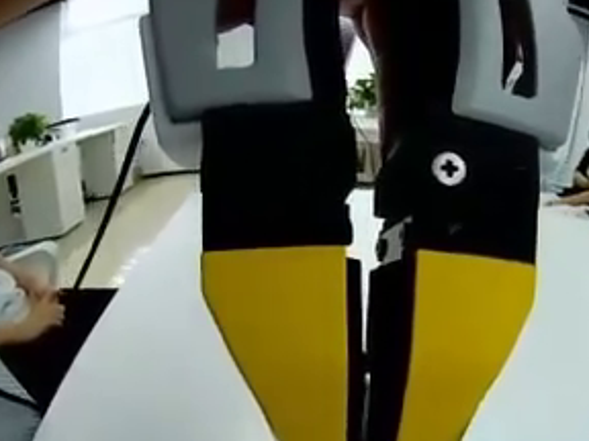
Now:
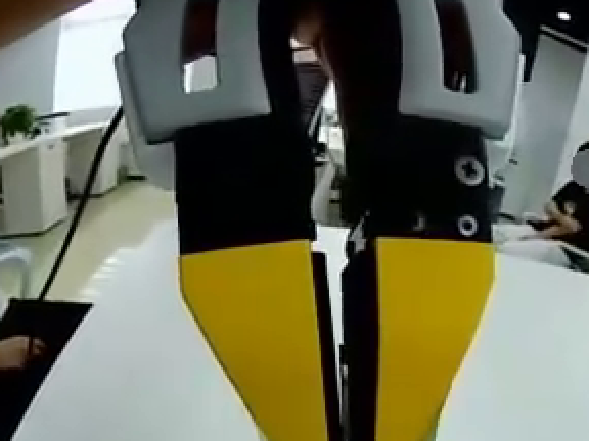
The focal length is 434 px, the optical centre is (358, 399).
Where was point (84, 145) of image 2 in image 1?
[97, 148]
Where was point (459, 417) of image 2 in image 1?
[528, 349]
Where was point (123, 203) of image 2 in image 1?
[142, 200]
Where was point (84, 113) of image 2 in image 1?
[95, 117]
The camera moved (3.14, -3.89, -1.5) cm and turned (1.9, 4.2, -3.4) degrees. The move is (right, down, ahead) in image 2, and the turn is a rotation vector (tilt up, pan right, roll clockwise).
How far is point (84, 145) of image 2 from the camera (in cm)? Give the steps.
Match in image 1: (97, 148)
Lens distortion: too large to triangulate
Depth by eye ≈ 286.0 cm
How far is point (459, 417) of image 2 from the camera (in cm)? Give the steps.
Match in image 1: (528, 349)
Lens distortion: too large to triangulate
Depth by eye ≈ 36.9 cm
